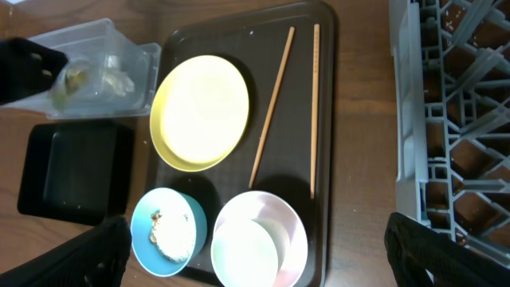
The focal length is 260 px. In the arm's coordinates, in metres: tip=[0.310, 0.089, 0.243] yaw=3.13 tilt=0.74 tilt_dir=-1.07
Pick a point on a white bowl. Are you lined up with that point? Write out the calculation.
White bowl: pixel (243, 249)
Going straight down, the gripper lands at: (335, 207)
Error right in the picture ≈ -0.086 m
Error up in the picture ≈ -0.042 m
Picture right, in the arm's axes = (cos(yaw), sin(yaw)) = (cos(3.13), sin(3.13)) = (-1.000, 0.012)
Picture up, in the arm's axes = (-sin(yaw), cos(yaw)) = (-0.012, -1.000)
Move = error right × picture right + error up × picture up = -0.086 × (-1.000, 0.012) + (-0.042) × (-0.012, -1.000) = (0.087, 0.041) m
Goal = tip + move = (0.310, 0.089) + (0.087, 0.041) = (0.397, 0.130) m
Length of the move = √(0.087² + 0.041²) = 0.096 m
Lined up (within 0.02 m)? 0.096 ≥ 0.02, so no
